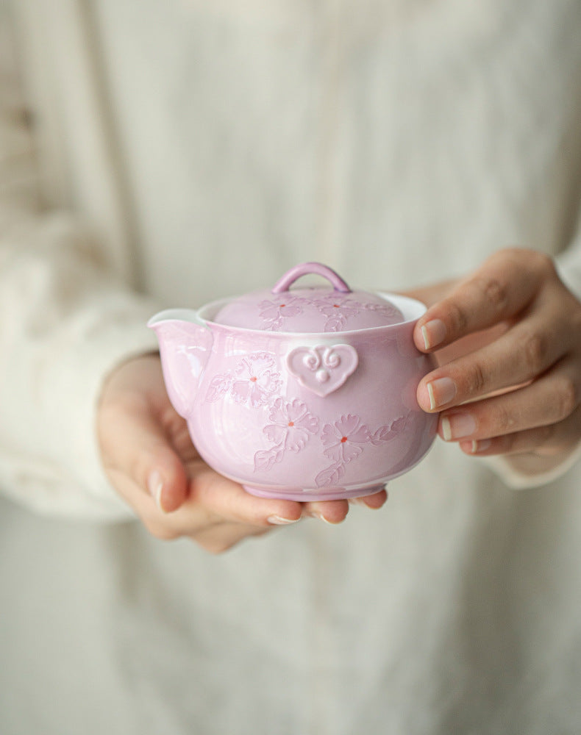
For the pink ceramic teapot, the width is 11.1 centimetres.
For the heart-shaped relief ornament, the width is 2.6 centimetres.
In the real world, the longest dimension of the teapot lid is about 7.4 centimetres.
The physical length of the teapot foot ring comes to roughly 5.7 centimetres.
